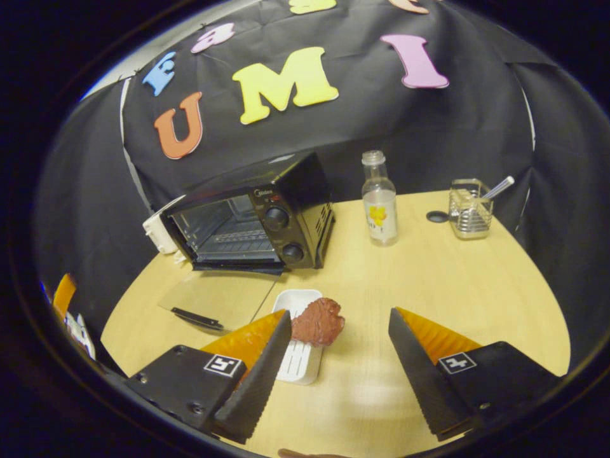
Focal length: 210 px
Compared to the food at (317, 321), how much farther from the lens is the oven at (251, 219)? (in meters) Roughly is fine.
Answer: 0.40 m.
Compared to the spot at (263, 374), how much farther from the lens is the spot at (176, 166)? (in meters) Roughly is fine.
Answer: 0.69 m.
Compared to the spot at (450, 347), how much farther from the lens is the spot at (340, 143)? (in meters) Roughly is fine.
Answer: 0.51 m.
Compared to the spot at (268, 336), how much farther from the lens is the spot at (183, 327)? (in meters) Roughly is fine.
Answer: 0.20 m.
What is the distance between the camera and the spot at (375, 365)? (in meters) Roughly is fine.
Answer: 0.17 m.
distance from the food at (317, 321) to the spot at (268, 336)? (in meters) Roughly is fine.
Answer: 0.07 m.
